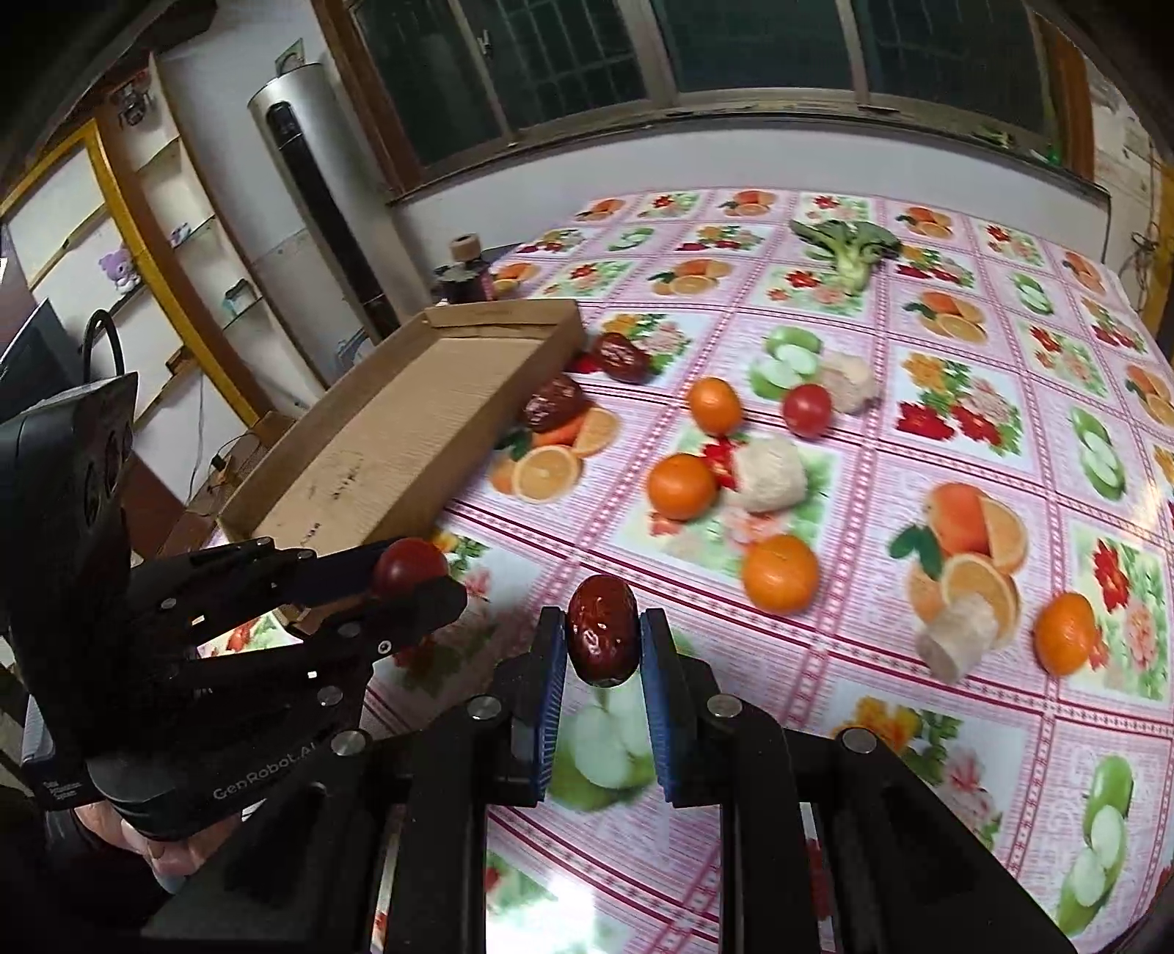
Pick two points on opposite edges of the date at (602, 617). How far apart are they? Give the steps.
Actual size ~ 3.1 cm
Endpoints: (601, 574), (604, 687)
Size in the image = sqrt((604 - 601)**2 + (687 - 574)**2) = 113 px
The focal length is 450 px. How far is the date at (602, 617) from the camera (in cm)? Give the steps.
Distance = focal length * actual size / size in the image = 450 * 3.1 / 113 = 12.3 cm
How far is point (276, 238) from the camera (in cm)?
145.1
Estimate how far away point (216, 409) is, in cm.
146.9
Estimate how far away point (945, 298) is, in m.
0.287
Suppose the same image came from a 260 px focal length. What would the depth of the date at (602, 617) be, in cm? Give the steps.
Distance = focal length * actual size / size in the image = 260 * 3.1 / 113 = 7.1 cm
